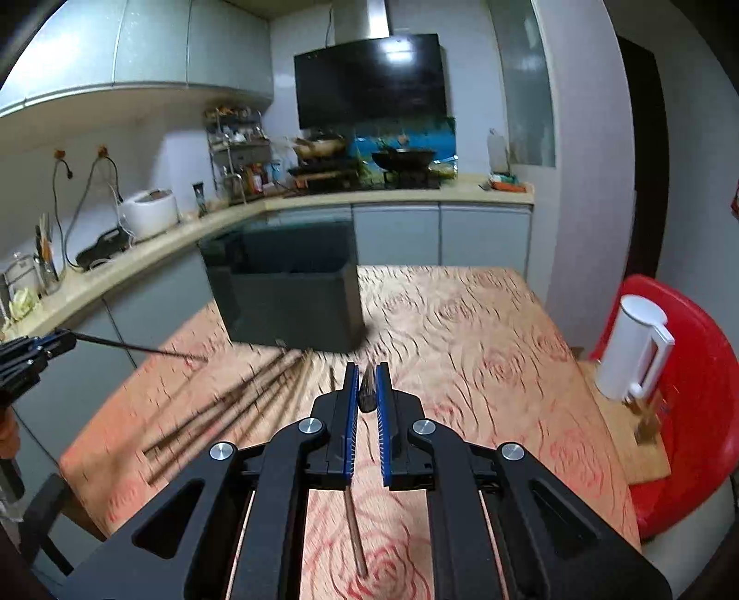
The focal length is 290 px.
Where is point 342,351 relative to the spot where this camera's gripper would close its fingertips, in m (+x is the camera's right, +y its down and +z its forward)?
(-0.034, 0.029, 0.244)

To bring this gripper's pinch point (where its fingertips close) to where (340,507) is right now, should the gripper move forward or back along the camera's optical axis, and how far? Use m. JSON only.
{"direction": "forward", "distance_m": 0.060}

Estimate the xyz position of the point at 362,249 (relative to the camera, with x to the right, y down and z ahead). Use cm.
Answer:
(-2.1, -23.6, 124.6)

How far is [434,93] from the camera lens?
46.27 inches

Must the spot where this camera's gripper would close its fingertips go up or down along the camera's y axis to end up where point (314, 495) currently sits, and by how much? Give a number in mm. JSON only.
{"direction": "down", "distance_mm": 128}

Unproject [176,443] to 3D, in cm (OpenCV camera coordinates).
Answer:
(-21.6, 16.0, 24.0)

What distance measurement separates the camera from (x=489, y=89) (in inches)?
45.68

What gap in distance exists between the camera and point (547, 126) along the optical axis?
0.688 m

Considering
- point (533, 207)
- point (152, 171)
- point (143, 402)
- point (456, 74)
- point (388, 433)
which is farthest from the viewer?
point (456, 74)

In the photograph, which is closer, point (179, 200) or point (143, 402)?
point (143, 402)

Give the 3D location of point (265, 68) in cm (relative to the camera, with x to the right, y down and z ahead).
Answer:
(-66.1, -152.3, 128.7)

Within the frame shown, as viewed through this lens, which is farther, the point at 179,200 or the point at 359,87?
the point at 359,87

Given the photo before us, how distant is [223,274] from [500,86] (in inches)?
67.41

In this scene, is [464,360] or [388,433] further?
[464,360]

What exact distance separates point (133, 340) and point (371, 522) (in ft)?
2.765

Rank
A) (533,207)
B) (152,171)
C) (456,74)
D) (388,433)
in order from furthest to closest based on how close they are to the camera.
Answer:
1. (456,74)
2. (152,171)
3. (533,207)
4. (388,433)

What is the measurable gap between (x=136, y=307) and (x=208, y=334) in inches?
18.11

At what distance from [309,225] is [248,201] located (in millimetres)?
1271

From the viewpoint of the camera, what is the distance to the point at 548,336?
35.3 centimetres

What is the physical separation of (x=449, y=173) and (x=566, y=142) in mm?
922

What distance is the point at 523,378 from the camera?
0.293 m

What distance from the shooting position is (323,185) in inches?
52.43

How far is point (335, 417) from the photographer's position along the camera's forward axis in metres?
0.084

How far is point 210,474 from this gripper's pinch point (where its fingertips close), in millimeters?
86

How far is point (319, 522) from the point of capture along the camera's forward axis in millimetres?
176

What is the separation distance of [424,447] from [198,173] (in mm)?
1649

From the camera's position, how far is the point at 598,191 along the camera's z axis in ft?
2.050
